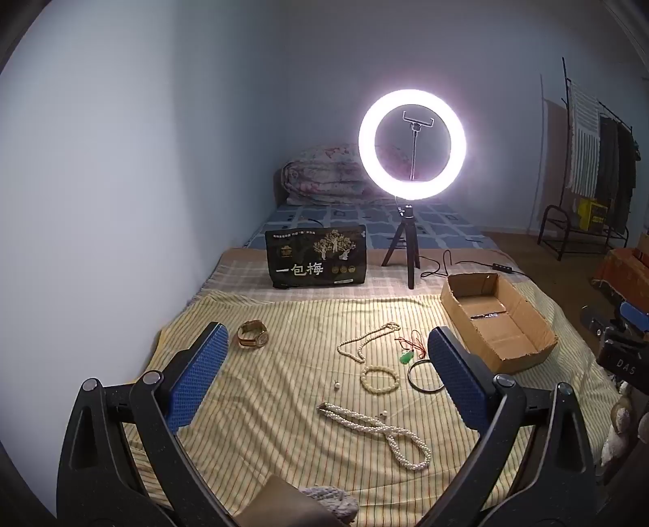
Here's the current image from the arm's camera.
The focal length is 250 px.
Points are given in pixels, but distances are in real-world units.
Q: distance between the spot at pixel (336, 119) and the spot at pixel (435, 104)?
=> 1.29 meters.
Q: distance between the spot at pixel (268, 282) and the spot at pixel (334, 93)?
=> 1.48 meters.
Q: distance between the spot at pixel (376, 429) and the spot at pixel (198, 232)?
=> 0.60 meters.
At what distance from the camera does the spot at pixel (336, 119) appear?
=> 1.56 meters.
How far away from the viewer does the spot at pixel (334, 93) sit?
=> 1.47 meters.
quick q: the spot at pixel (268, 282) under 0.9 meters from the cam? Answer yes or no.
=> Yes.
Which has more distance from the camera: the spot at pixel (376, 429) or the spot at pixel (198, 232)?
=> The spot at pixel (198, 232).
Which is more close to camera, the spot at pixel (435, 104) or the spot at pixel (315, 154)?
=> The spot at pixel (435, 104).
